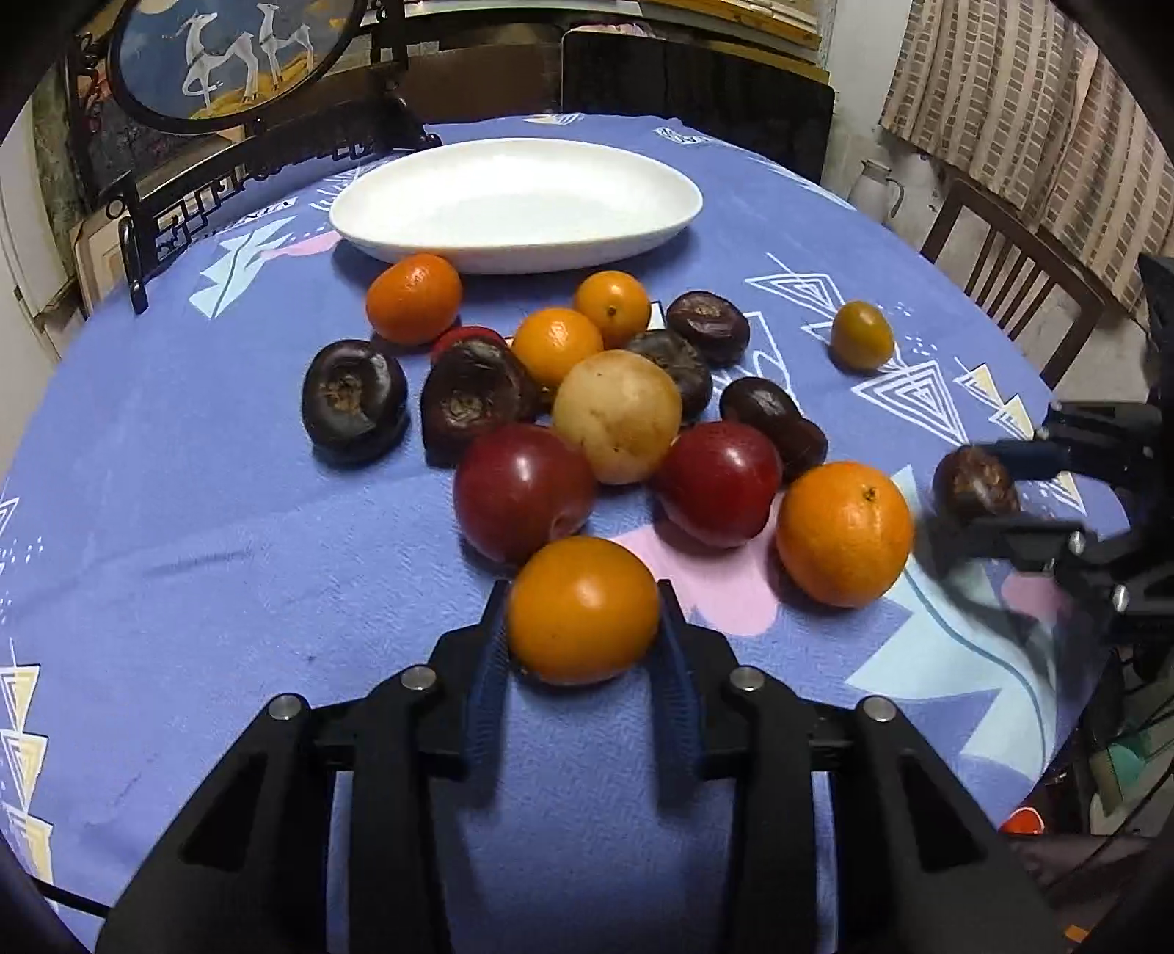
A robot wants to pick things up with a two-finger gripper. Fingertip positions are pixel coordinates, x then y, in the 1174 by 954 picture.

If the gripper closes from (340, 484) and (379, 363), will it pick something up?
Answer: Yes

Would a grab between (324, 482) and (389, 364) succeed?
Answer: Yes

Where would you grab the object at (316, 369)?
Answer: [[294, 470], [432, 376]]

